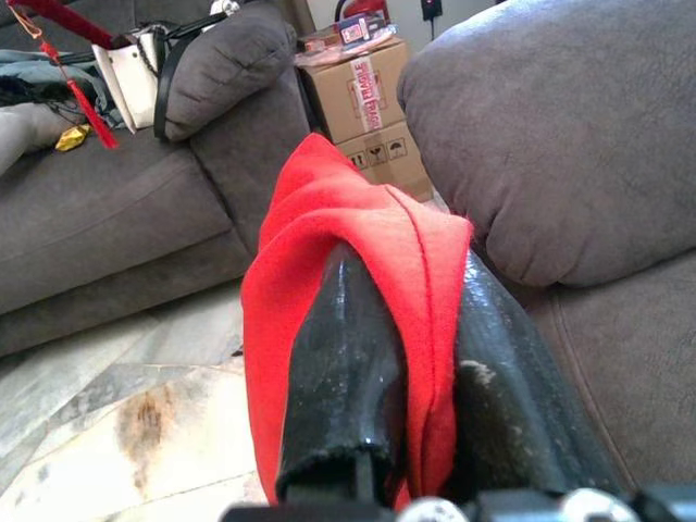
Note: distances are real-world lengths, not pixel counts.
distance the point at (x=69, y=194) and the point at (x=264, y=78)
about 43.9cm

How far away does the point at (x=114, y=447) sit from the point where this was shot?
about 83.0cm

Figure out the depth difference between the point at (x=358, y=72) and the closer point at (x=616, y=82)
about 67.5cm

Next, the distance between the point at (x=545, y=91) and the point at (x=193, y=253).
about 79.9cm

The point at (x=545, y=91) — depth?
about 28.4cm

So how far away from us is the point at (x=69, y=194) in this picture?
about 83.3cm

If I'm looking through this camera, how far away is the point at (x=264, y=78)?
about 74.4cm

